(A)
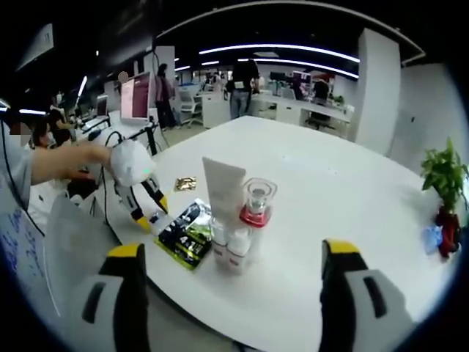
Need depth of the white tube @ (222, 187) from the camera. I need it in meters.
0.19
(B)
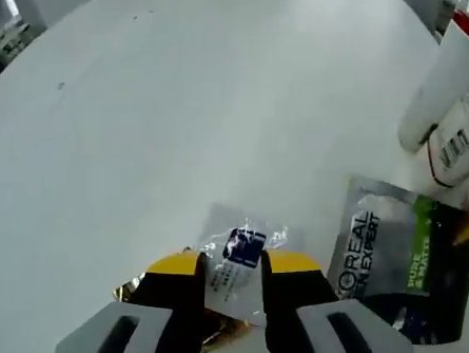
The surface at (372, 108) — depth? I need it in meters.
0.18
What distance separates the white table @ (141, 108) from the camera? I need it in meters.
0.19
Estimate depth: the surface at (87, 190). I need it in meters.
0.15
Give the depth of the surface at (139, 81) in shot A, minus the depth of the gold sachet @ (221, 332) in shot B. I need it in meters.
0.39
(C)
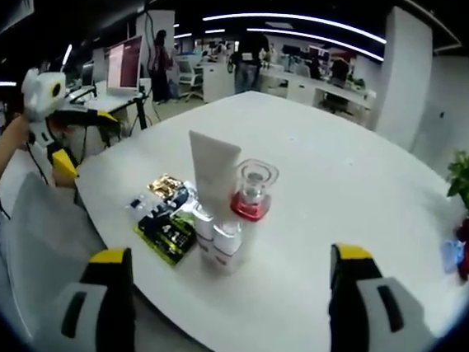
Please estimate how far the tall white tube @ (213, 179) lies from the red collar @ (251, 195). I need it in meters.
0.04
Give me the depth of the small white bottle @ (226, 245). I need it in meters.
0.17
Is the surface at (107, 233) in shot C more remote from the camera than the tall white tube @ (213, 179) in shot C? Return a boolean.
true
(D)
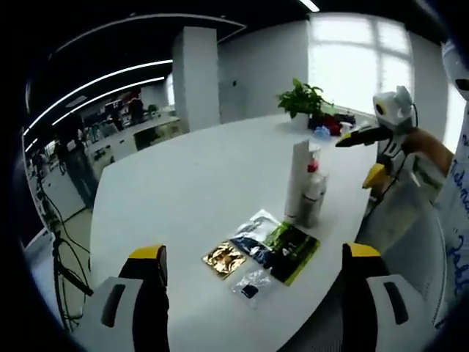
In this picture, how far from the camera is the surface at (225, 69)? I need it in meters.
2.63
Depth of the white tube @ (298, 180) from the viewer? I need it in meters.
0.26
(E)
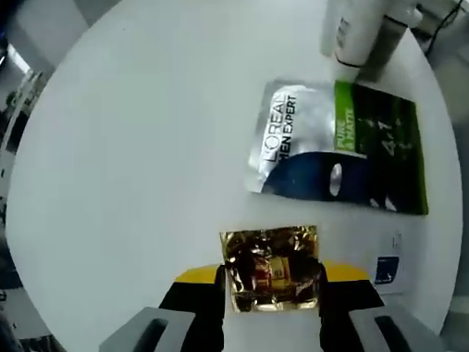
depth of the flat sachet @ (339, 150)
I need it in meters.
0.13
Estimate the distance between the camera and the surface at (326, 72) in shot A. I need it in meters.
3.32
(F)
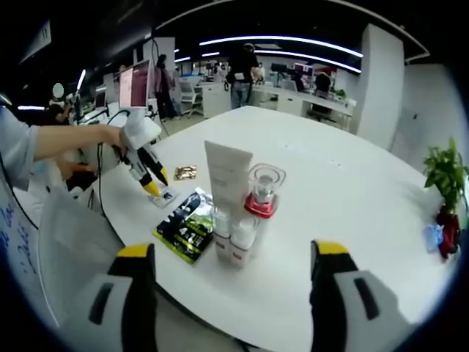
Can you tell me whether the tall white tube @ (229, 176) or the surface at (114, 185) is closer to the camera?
tall white tube @ (229, 176)
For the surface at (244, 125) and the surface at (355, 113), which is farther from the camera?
surface at (355, 113)
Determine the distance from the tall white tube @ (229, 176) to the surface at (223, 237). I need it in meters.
0.08
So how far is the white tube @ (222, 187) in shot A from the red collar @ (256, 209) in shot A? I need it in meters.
0.05
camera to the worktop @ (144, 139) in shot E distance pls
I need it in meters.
0.18
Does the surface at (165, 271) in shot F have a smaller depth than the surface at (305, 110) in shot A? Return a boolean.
true
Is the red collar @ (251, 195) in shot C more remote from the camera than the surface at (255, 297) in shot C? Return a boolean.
false
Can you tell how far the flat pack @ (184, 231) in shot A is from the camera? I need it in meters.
0.30
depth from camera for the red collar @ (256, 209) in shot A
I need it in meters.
0.19
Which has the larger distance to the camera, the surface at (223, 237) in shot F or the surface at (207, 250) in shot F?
surface at (207, 250) in shot F
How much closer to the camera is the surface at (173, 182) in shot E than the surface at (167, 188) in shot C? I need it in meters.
0.20
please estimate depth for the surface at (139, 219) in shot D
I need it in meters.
0.34
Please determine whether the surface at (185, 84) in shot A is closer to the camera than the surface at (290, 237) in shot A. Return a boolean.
false
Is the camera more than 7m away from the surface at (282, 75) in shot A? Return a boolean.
false
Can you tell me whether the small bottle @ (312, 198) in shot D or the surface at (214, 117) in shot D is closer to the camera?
small bottle @ (312, 198) in shot D
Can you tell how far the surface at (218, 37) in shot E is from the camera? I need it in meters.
0.21
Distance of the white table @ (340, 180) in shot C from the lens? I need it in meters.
0.41
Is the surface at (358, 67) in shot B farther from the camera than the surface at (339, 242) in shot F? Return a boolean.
false
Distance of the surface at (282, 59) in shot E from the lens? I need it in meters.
0.17
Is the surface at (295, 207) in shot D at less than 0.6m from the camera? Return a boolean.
true
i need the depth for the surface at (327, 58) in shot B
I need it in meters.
0.21
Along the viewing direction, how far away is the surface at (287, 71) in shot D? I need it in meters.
1.97
